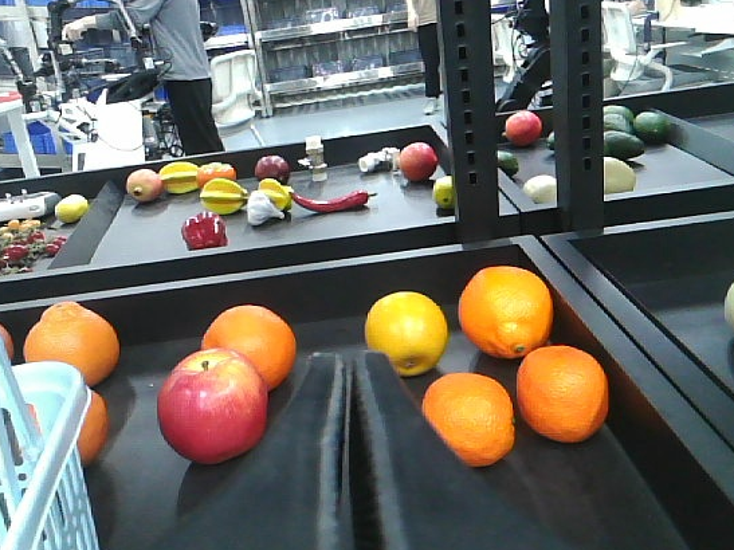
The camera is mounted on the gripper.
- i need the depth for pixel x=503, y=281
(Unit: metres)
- Depth: 0.676 metres.
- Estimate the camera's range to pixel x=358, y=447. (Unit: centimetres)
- Looks like 10.0 centimetres.
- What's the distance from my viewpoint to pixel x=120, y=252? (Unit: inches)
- Maybe 47.1 inches.
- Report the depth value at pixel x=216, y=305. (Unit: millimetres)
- 823 millimetres or so.
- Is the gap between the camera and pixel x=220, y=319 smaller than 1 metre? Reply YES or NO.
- YES
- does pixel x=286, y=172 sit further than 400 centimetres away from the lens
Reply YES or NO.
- NO
